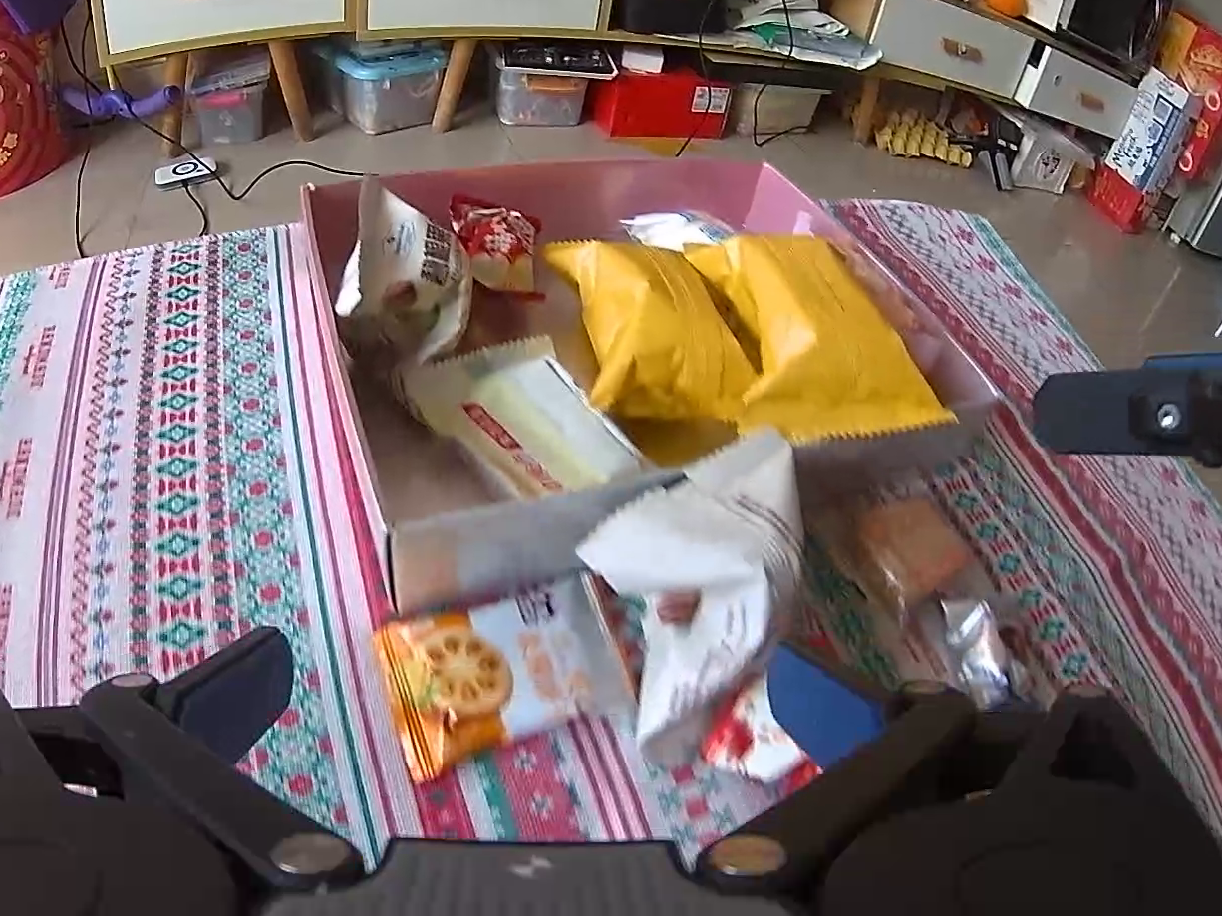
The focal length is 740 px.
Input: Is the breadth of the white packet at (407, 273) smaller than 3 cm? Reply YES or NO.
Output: NO
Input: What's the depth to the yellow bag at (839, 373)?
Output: around 9.1 in
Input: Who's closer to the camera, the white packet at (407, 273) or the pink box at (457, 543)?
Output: the pink box
